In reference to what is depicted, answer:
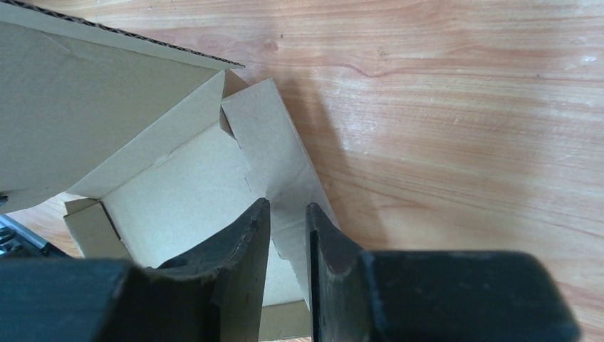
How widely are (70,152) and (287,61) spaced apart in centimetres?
13.9

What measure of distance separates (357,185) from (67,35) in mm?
136

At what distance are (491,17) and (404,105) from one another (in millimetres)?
46

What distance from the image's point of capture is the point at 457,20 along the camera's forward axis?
12.4 cm

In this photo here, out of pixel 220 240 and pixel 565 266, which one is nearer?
pixel 220 240

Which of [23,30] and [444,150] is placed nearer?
[23,30]

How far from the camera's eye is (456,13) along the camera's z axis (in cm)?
12.3

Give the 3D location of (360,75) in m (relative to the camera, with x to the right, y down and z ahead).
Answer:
(0.030, -0.046, 0.149)

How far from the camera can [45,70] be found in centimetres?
10.6

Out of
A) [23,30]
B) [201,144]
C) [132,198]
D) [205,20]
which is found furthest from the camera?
[132,198]

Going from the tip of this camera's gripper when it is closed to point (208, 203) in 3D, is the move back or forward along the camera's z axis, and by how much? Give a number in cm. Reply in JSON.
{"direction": "forward", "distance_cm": 7.1}

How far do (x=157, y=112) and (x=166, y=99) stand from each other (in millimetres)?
16

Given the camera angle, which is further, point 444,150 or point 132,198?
point 132,198

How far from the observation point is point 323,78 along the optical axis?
0.523ft

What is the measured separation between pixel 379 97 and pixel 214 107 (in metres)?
0.10

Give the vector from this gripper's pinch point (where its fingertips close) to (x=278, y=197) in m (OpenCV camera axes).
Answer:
(-0.005, -0.003, 0.013)

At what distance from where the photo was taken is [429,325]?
30mm

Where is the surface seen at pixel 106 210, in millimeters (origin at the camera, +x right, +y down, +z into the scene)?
(-175, 38, 275)

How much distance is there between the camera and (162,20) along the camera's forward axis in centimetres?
20.9

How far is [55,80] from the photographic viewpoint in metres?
0.11

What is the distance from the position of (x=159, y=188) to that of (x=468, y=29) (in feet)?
0.74

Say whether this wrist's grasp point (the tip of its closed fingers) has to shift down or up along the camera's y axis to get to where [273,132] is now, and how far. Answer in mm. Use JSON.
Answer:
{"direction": "up", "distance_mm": 37}

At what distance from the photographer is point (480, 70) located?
12.4cm

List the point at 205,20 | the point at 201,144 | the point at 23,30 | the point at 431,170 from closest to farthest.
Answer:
1. the point at 23,30
2. the point at 431,170
3. the point at 205,20
4. the point at 201,144

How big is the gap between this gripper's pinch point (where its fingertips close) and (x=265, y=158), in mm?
29

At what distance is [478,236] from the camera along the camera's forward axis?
14.0 cm

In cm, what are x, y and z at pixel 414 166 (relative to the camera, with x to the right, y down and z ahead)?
(5.5, -0.1, 14.7)
